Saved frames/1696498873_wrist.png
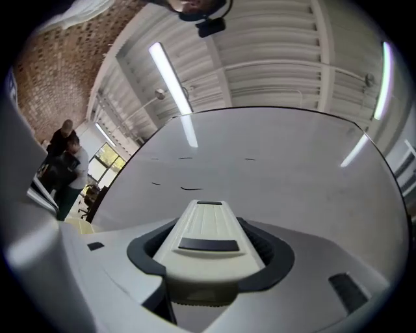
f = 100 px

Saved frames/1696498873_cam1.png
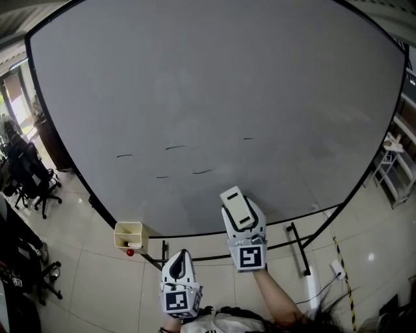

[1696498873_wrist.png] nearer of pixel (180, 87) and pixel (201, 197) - Pixel (201, 197)
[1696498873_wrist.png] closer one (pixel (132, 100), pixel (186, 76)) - Pixel (186, 76)
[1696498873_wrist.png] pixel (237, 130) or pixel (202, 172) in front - Pixel (202, 172)
